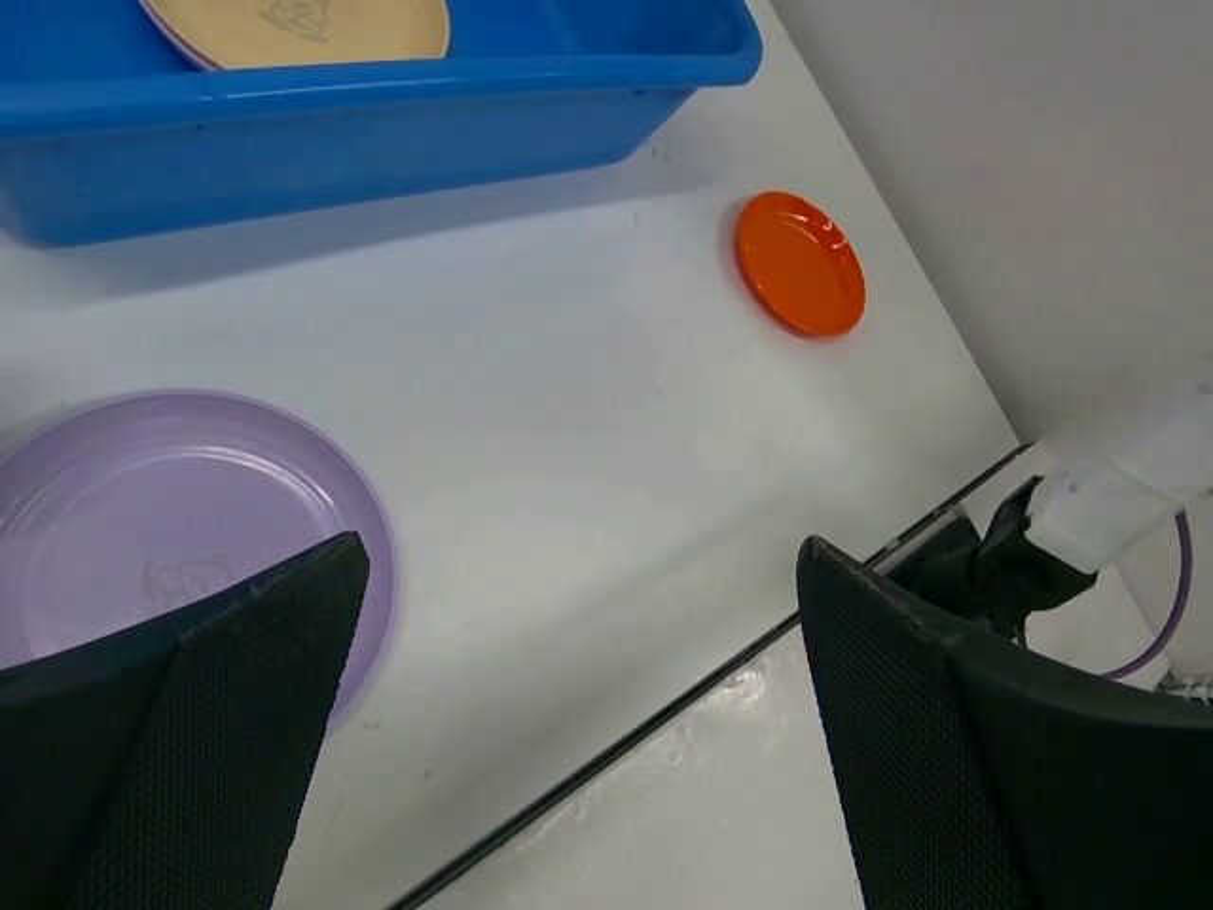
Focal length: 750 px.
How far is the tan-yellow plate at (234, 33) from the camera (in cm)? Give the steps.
Real span ≈ 17.7 cm
Edge pixels: (175, 34), (448, 34)
Span in pixels = 448 − 175 = 273 px
Depth = focal length × real span / span in pixels = 750 × 17.7 / 273 = 48.6 cm
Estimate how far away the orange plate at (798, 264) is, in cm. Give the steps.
Real span ≈ 15.0 cm
Edge pixels: (750, 200), (848, 330)
Span in pixels = √((848 − 750)² + (330 − 200)²) = 163 px
Depth = focal length × real span / span in pixels = 750 × 15.0 / 163 = 69.0 cm
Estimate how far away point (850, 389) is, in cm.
67.9
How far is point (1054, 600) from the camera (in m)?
0.515
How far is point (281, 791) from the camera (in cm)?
11.1
